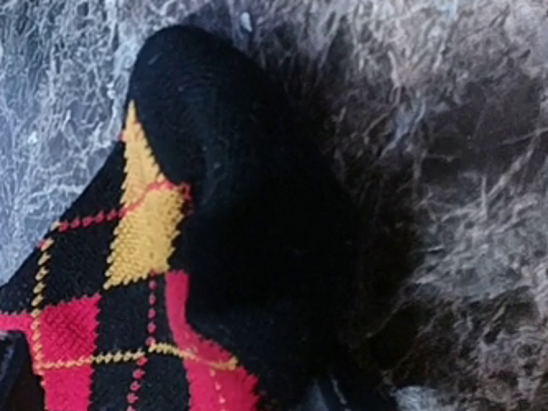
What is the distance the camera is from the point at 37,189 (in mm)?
180

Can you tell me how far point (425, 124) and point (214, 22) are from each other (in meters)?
0.051

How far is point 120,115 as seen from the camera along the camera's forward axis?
0.446 ft

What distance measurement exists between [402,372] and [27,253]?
0.509 ft

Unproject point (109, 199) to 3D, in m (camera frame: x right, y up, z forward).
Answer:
(-0.036, 0.001, 0.121)

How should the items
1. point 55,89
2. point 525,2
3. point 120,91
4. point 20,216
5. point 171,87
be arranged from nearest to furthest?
point 525,2
point 171,87
point 120,91
point 55,89
point 20,216

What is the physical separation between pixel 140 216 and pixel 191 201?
1.8 cm

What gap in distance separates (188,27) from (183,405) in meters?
0.078

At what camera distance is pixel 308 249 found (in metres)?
0.084

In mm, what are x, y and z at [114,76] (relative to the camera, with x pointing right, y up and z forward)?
(-40, 33, 137)

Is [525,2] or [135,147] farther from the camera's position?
[135,147]

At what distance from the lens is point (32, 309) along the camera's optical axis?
0.140 m

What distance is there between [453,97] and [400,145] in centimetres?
1.1

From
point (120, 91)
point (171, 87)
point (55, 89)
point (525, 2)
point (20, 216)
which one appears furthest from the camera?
point (20, 216)

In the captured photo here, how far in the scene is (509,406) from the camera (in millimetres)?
71

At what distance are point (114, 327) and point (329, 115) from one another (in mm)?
71

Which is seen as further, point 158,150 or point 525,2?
point 158,150

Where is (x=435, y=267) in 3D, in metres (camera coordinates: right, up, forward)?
(0.023, -0.009, 0.078)

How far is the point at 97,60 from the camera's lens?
0.467 ft

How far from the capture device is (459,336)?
0.076 meters

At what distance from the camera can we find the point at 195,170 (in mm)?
98

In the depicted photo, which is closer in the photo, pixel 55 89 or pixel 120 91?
pixel 120 91

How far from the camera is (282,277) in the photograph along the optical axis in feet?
0.273
